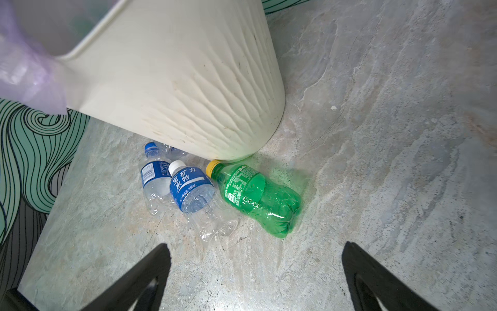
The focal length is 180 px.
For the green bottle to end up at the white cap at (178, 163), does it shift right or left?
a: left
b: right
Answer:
a
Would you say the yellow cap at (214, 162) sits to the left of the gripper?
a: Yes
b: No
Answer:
a
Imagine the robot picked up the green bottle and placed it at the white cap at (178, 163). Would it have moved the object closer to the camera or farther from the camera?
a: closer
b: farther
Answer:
b
